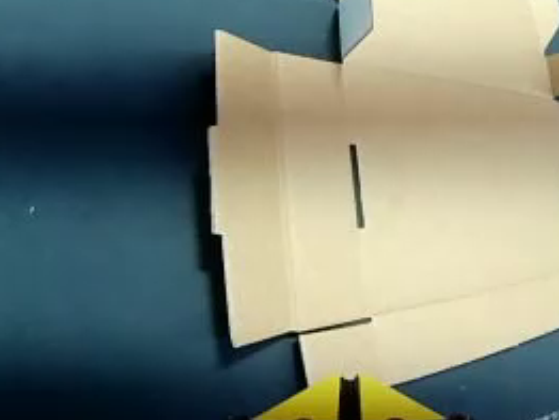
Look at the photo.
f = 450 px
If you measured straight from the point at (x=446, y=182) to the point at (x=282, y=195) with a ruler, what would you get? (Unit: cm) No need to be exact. 10 cm
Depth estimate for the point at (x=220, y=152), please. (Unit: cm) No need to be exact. 18 cm
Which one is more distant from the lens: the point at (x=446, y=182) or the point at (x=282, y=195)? the point at (x=446, y=182)
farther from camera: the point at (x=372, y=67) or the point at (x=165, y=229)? the point at (x=372, y=67)
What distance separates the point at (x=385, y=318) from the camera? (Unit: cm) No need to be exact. 22 cm
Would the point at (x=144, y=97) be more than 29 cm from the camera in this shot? no
